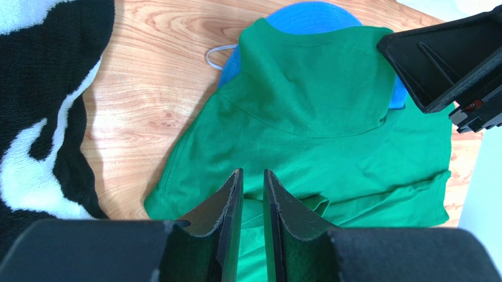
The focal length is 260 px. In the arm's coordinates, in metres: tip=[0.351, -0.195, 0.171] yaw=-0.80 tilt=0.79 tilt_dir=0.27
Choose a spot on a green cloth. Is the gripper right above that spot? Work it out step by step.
Green cloth: at (299, 120)
Spot straight below the gripper: (196, 135)
Gap right in the picture ≈ 0.082 m
Gap up in the picture ≈ 0.022 m
Picture right, in the arm's axes = (cos(yaw), sin(yaw)) = (cos(-0.80), sin(-0.80)) = (0.697, -0.717)
Picture up, in the arm's axes = (-sin(yaw), cos(yaw)) = (0.717, 0.697)
Move = gap right × picture right + gap up × picture up = 0.082 × (0.697, -0.717) + 0.022 × (0.717, 0.697) = (0.073, -0.043) m
Target = tip + move = (0.351, -0.195) + (0.073, -0.043) = (0.424, -0.238) m
Length of the move = √(0.073² + (-0.043)²) = 0.085 m
Lined up (within 0.02 m)? 0.085 ≥ 0.02, so no
